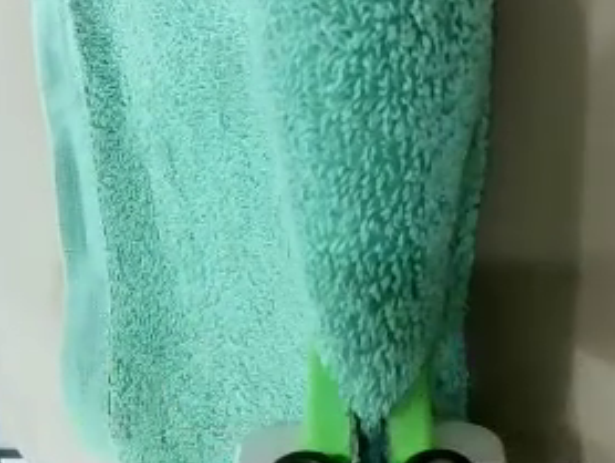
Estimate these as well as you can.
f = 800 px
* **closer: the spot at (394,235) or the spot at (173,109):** the spot at (394,235)
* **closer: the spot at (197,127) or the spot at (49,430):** the spot at (197,127)
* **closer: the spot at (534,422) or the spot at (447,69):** the spot at (447,69)
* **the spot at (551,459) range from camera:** 16 cm
